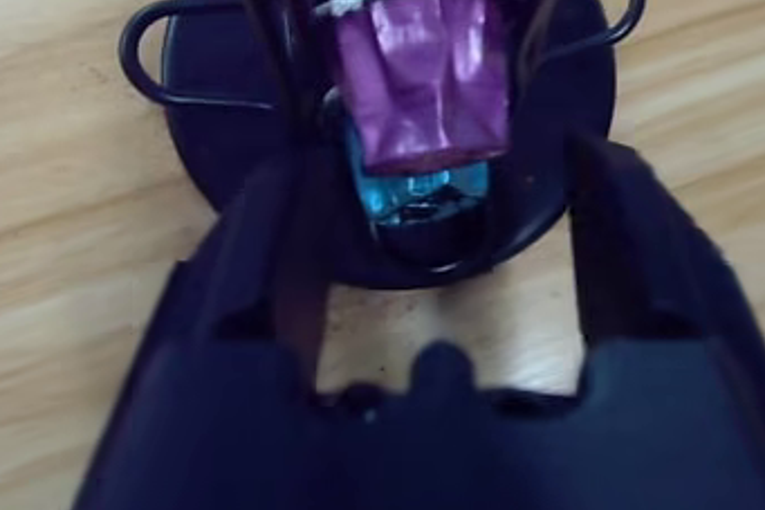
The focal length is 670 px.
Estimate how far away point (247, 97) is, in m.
0.157
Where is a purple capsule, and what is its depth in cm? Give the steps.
Location: (420, 79)
Edge pixels: (337, 73), (510, 73)
Span in the image = 510 - 337 = 173 px
Physical span ≈ 2.6 cm
Distance = focal length · physical span / span in the image = 670 · 2.6 / 173 = 10.1 cm
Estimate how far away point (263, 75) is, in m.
0.159
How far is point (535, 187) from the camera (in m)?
0.159
